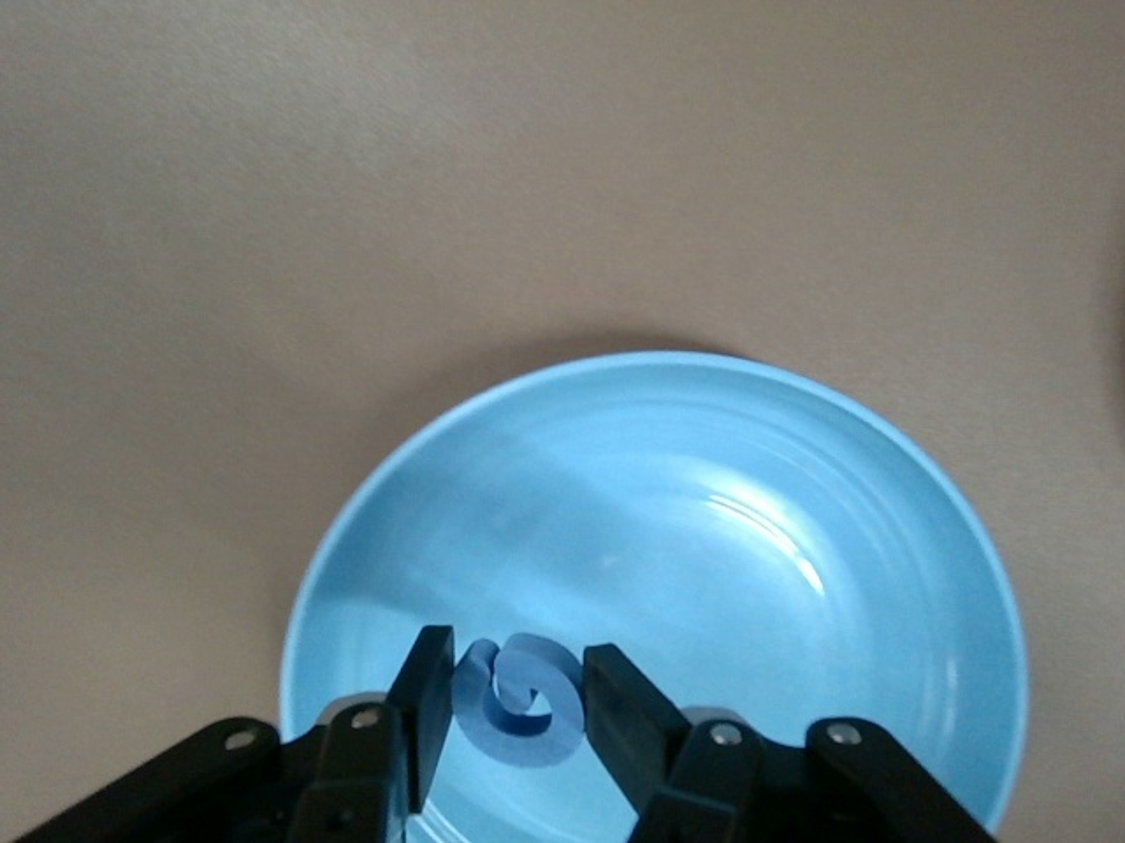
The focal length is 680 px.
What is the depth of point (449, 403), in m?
0.196
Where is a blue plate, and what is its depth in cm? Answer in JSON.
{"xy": [709, 513], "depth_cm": 19.3}
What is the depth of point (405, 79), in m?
0.181
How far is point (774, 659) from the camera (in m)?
0.200
